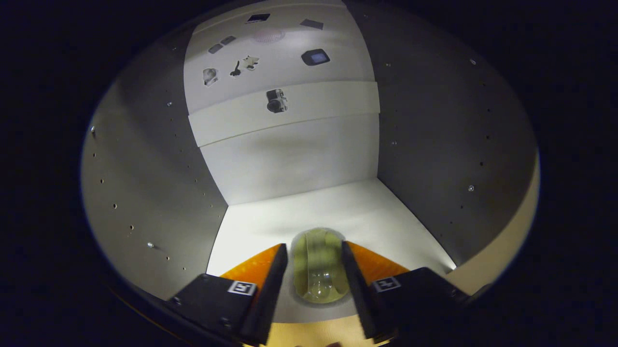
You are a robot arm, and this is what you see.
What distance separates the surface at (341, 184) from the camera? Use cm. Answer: That's 32.0 centimeters.
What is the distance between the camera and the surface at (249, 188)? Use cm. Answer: I'd say 28.9 centimeters.
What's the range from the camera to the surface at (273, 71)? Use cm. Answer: The surface at (273, 71) sits about 18.8 centimeters away.
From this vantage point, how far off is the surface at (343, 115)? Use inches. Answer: Estimated at 9.7 inches.
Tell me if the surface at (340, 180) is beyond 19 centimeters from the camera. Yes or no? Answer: Yes
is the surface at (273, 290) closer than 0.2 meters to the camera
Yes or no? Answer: Yes
